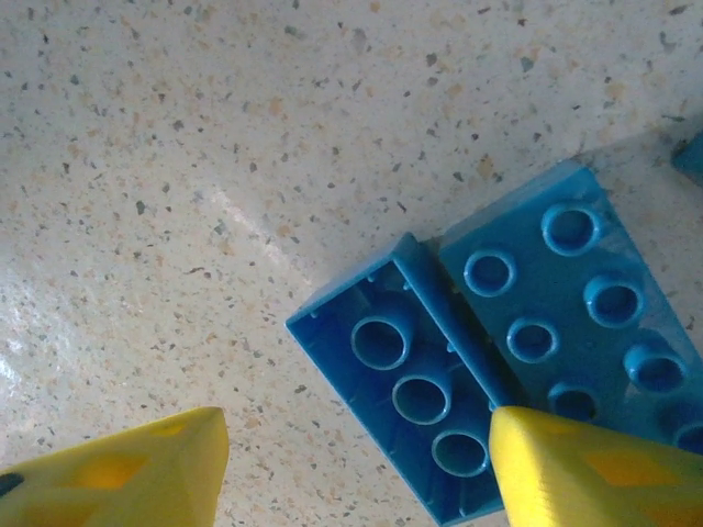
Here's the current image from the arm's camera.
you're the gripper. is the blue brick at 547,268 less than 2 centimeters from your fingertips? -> no
